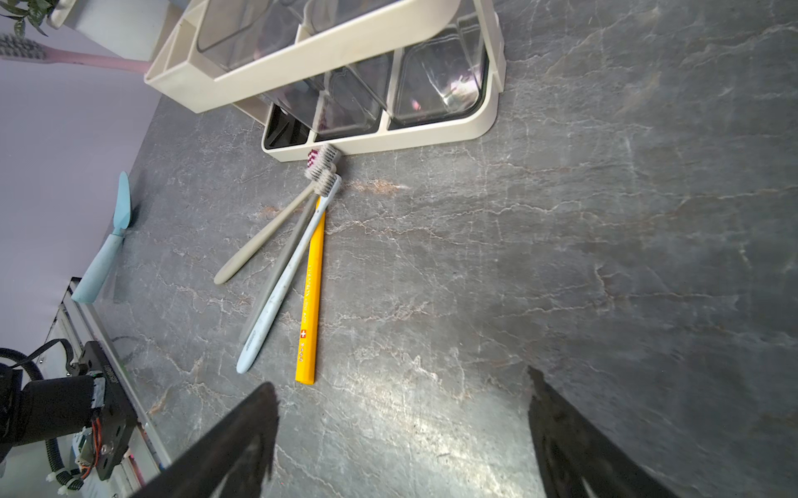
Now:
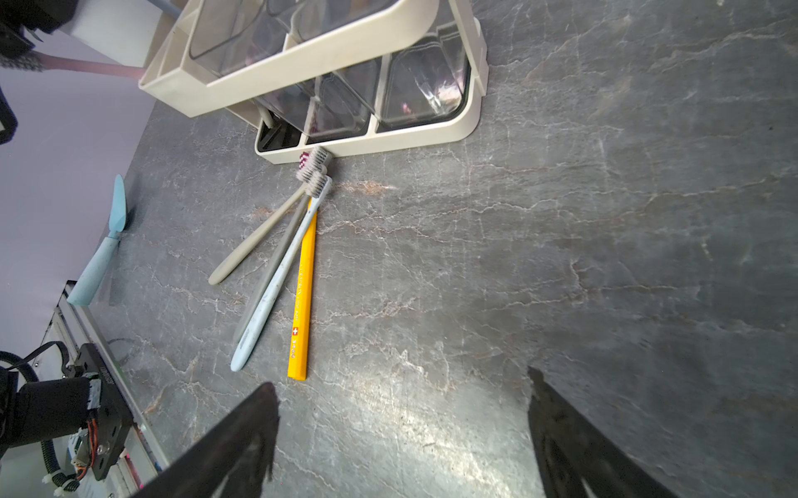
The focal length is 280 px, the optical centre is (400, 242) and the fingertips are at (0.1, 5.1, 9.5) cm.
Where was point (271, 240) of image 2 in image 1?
[277, 239]
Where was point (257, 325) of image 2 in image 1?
[263, 327]
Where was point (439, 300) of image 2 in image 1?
[454, 305]
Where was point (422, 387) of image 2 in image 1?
[436, 395]
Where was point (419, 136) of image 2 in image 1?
[432, 134]
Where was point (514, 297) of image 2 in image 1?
[534, 303]
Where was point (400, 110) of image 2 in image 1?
[411, 107]
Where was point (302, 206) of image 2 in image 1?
[310, 205]
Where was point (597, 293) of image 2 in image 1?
[623, 300]
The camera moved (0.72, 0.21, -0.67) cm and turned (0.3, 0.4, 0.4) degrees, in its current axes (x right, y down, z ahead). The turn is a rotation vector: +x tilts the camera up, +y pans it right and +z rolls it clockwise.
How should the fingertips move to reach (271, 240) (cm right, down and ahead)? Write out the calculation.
Same point in image 1: (277, 239)
Lens distortion: small
With the camera's turn undone = (277, 239) rotated by (-0.3, -0.4, -0.4) degrees = (275, 241)
Parallax in x = 275 - 271 = 4 px, too small to triangulate
Estimated depth ~ 27.8 cm
Right of the camera = (x - centre x) * depth / focal length = (271 - 400) * 27.8 / 280 = -12.8 cm
Down from the camera = (y - centre y) * depth / focal length = (240 - 242) * 27.8 / 280 = -0.2 cm
Offset = (right, down, depth) - fingertips = (-12.8, -0.2, 27.8) - (0.1, 5.1, 9.5) = (-12.9, -5.3, 18.3) cm
Would closing now pinch that exact spot? no
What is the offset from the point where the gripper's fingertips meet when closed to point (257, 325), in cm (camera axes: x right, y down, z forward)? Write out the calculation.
Same point in image 1: (263, 327)
Lens distortion: small
With the camera's turn undone = (263, 327) rotated by (-0.3, -0.4, -0.4) degrees = (261, 330)
Parallax in y = 330 - 325 = 5 px, too small to triangulate
Estimated depth ~ 24.7 cm
Right of the camera ~ -12.7 cm
Down from the camera ~ 6.9 cm
Offset = (right, down, depth) - fingertips = (-12.7, 6.9, 24.7) - (0.1, 5.1, 9.5) = (-12.8, 1.8, 15.2) cm
Would closing now pinch that exact spot? no
